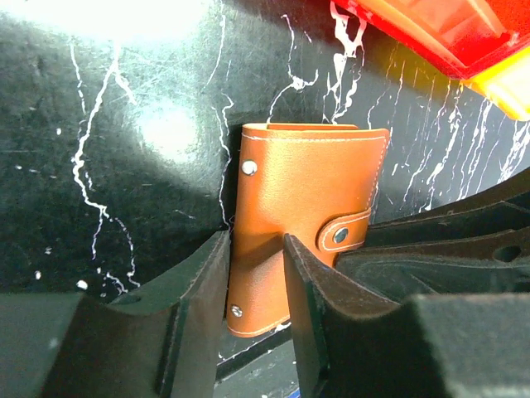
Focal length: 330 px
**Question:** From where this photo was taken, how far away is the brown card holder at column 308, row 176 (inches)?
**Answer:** 5.6

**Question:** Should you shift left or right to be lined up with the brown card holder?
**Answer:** right

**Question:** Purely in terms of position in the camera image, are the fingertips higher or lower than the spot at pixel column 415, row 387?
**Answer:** higher

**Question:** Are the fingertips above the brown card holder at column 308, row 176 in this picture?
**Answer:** no

